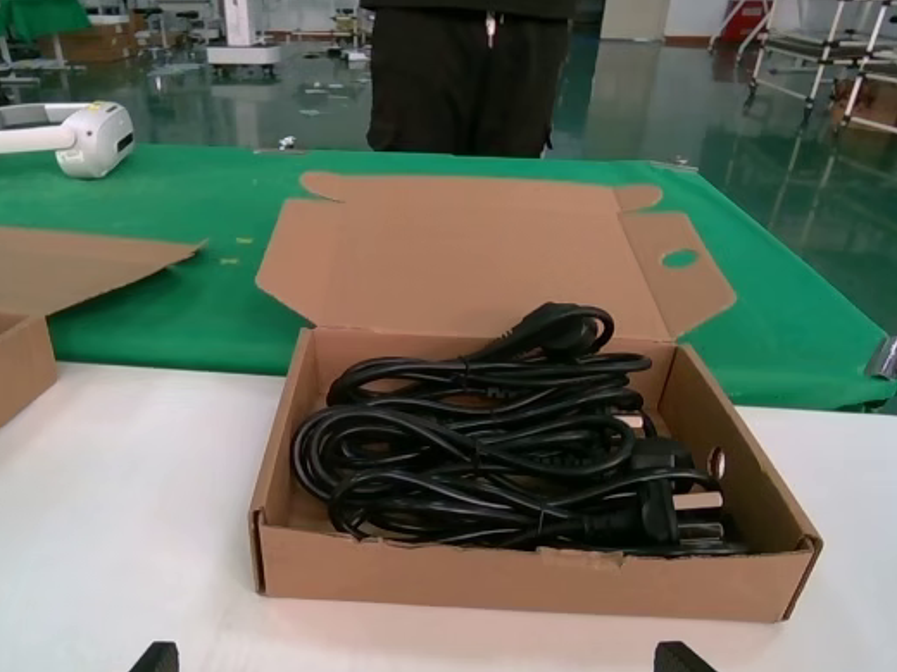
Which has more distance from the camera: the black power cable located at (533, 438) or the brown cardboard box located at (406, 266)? the brown cardboard box
